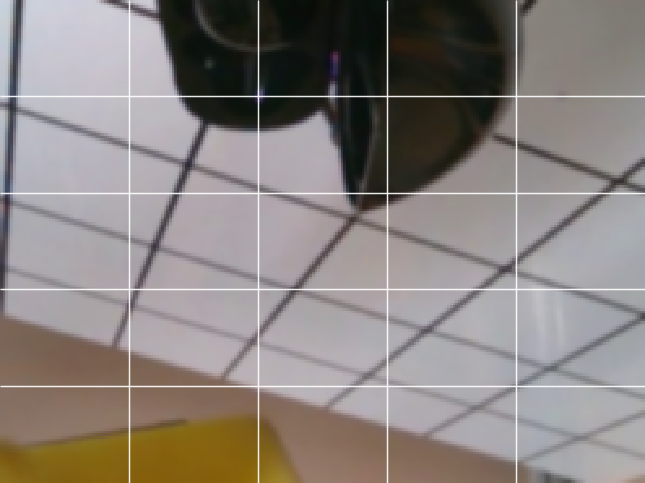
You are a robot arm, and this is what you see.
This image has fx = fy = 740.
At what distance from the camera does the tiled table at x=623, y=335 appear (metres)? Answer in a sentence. From the viewpoint of this photo, the tiled table at x=623, y=335 is 0.505 m away.
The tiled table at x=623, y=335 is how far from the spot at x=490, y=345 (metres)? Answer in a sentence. In the real scene, the spot at x=490, y=345 and the tiled table at x=623, y=335 are separated by 0.087 m, point to point.
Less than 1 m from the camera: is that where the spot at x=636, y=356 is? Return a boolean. true
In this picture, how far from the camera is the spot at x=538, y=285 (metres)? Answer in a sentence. In this image, the depth of the spot at x=538, y=285 is roughly 0.465 m.
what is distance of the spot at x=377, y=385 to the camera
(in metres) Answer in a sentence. The spot at x=377, y=385 has a depth from the camera of 0.631 m.
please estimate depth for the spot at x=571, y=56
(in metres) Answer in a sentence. The range from the camera to the spot at x=571, y=56 is 0.309 m.
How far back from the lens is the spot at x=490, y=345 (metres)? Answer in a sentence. From where the picture was taken, the spot at x=490, y=345 is about 0.541 m away.
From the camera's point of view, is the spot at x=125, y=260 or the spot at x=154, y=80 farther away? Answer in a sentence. Of the two, the spot at x=154, y=80 and the spot at x=125, y=260, the farther is the spot at x=125, y=260.
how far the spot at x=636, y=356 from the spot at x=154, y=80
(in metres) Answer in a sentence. The Euclidean distance from the spot at x=636, y=356 to the spot at x=154, y=80 measures 0.379 m.
